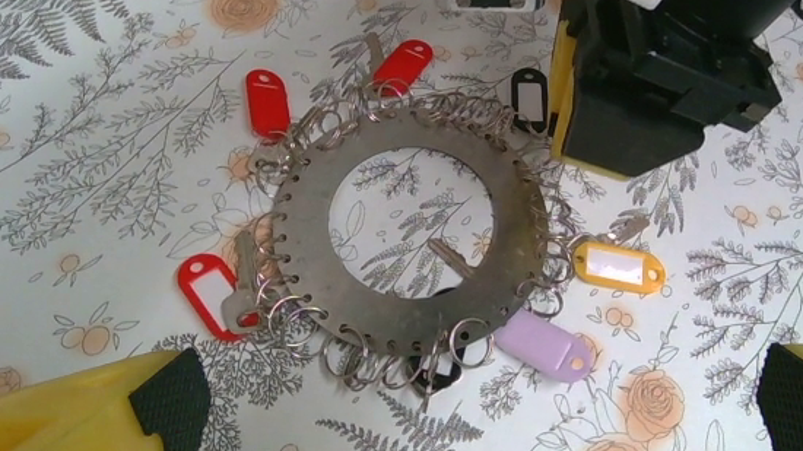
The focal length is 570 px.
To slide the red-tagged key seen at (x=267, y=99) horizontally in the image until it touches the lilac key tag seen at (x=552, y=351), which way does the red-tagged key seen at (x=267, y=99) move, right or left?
right
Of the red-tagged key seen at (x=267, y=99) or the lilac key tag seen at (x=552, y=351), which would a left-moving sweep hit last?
the red-tagged key
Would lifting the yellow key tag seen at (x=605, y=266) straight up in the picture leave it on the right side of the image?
yes
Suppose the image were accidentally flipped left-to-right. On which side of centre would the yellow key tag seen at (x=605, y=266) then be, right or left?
left
